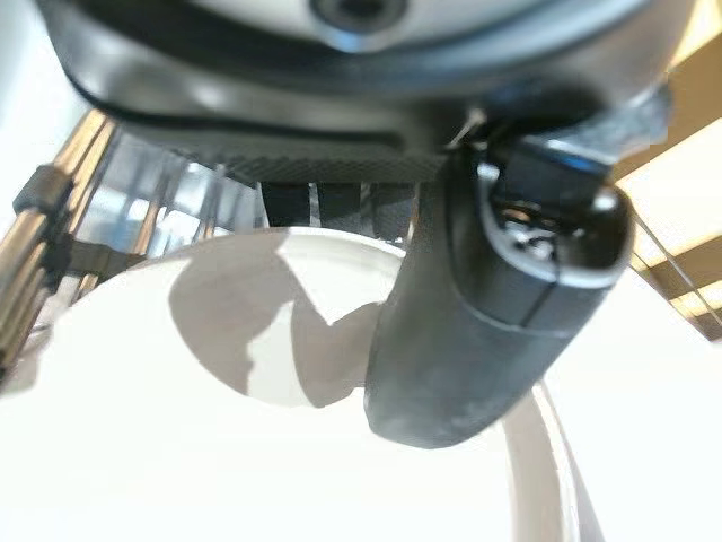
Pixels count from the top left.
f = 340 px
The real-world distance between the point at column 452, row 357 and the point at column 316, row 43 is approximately 50 millimeters.
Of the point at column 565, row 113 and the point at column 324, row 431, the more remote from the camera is the point at column 324, row 431.
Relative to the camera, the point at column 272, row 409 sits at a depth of 123 millimeters.
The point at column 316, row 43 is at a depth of 41 millimeters.
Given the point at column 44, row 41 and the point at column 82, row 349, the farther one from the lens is the point at column 44, row 41.
